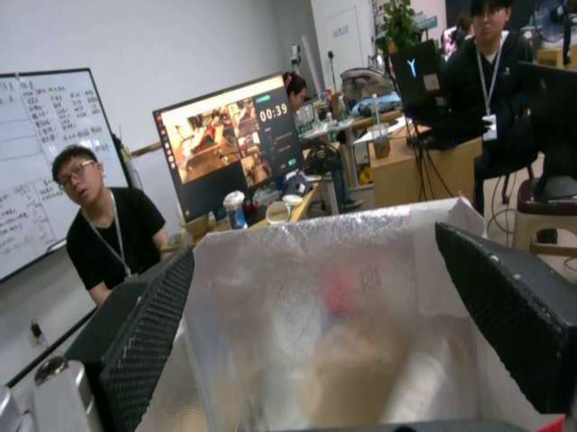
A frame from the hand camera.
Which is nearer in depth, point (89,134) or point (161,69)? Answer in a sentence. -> Looking at point (89,134) and point (161,69), what sits nearer the lens is point (89,134).
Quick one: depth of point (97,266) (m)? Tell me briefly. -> The image puts point (97,266) at a depth of 1.53m.
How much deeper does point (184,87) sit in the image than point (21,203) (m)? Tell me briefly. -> Point (184,87) is farther from the camera than point (21,203) by 1.63m.
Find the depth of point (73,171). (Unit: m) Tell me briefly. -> The estimated depth of point (73,171) from the camera is 1.36m.
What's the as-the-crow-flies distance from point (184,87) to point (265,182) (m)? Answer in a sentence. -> The vector from point (184,87) to point (265,182) has a length of 2.65m.
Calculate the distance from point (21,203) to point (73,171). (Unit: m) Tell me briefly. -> The estimated distance from point (73,171) to point (21,203) is 0.89m.
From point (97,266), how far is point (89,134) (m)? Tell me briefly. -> The distance from point (97,266) to point (89,134) is 1.27m.
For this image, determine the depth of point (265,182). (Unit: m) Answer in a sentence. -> From where the picture was taken, point (265,182) is about 1.36m away.
